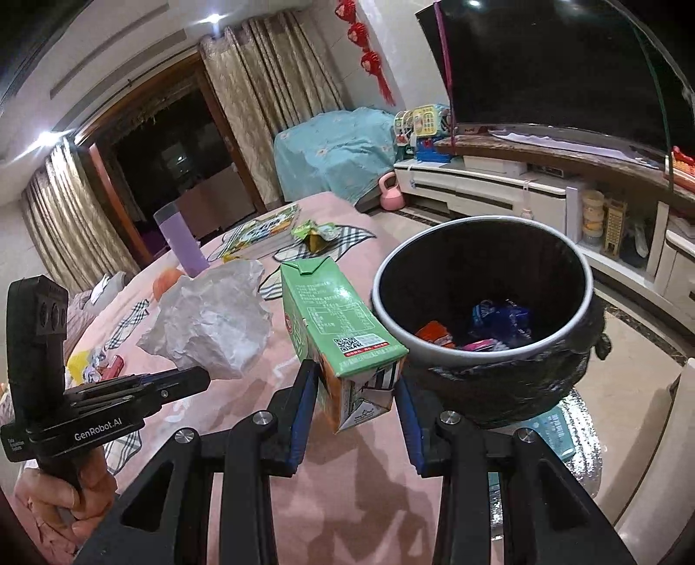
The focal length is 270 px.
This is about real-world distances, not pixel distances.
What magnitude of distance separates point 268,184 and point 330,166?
101.9 cm

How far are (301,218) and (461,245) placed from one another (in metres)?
0.395

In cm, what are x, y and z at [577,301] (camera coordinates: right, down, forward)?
(18.7, 0.2, 16.4)

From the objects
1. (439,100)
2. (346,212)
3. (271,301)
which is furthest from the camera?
(439,100)

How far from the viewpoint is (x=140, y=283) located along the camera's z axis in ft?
4.996

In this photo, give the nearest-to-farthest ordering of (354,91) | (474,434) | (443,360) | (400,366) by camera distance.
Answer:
(474,434) < (400,366) < (443,360) < (354,91)

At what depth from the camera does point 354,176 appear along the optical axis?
1604 millimetres

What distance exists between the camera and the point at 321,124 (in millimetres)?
1849

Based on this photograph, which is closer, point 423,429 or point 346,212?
point 423,429

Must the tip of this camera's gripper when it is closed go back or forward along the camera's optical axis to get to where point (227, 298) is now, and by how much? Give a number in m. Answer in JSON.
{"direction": "forward", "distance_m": 0.043}

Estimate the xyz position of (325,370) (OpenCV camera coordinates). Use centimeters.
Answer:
(-1.0, 2.7, 9.8)

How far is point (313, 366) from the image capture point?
107 mm

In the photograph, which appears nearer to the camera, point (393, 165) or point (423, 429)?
point (423, 429)

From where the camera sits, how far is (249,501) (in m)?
0.045

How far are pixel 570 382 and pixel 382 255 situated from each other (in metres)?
0.281

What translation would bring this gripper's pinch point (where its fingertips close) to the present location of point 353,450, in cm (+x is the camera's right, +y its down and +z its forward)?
(-0.1, 6.4, 2.7)

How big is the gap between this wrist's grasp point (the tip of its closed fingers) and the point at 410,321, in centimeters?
17.4

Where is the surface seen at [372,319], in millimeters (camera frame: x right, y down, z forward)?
(8, 9, 113)

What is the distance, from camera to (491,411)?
15.7 cm

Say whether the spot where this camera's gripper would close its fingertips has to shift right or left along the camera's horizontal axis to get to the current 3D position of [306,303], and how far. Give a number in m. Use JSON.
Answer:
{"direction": "left", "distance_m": 0.022}

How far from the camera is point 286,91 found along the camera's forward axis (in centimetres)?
190.6

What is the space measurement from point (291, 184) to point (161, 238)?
227.3 cm

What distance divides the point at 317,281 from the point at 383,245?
279 mm

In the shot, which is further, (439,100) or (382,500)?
(439,100)

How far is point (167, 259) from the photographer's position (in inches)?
66.46

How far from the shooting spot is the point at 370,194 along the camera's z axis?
5.632 ft

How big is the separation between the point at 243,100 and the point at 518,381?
271.9 cm
